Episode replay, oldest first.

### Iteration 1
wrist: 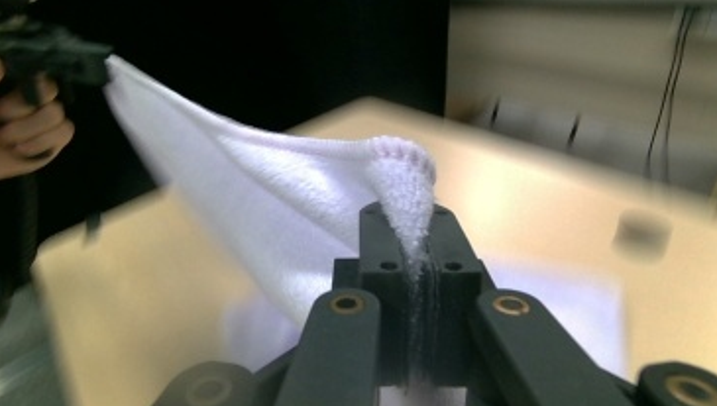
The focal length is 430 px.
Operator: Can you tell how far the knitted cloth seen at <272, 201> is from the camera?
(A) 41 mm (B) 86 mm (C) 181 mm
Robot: C
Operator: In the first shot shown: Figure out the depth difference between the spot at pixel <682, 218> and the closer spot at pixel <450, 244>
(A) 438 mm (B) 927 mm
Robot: A
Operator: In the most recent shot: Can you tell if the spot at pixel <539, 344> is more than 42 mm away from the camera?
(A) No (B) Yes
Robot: B

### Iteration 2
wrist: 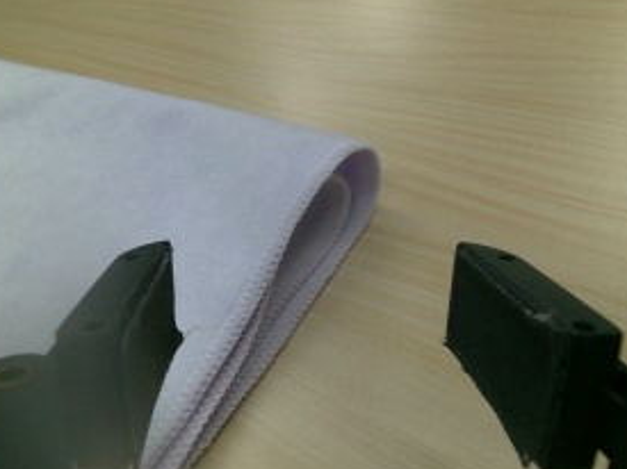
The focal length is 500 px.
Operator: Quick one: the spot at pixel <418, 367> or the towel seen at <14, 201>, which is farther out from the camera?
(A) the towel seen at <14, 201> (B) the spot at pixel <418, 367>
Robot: A
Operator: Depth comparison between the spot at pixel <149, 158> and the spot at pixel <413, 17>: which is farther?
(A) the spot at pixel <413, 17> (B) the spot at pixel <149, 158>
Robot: A
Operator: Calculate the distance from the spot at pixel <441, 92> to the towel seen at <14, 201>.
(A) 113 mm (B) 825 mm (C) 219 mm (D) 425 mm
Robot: C
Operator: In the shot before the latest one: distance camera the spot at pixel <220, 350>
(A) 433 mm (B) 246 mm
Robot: A
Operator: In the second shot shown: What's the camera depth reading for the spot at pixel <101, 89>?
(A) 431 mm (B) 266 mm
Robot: B
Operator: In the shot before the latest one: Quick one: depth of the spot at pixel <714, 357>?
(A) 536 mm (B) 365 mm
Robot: B
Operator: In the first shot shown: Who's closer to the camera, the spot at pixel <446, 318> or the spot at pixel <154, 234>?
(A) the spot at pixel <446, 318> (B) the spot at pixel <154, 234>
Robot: A
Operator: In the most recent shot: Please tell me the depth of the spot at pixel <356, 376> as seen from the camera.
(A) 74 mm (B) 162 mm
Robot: B
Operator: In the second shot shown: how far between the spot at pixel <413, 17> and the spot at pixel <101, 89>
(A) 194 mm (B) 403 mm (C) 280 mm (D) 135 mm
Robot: A
